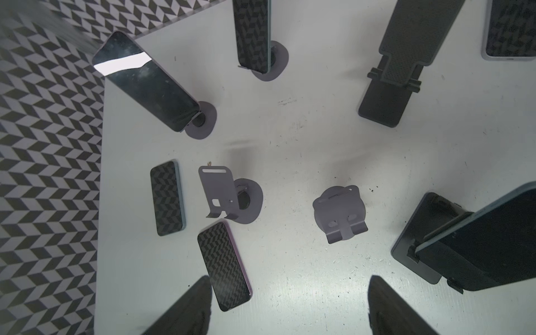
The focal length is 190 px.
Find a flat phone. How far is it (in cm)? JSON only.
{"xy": [223, 265], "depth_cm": 36.9}
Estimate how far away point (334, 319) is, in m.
0.310
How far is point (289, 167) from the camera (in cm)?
35.9
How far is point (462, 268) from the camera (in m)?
0.206
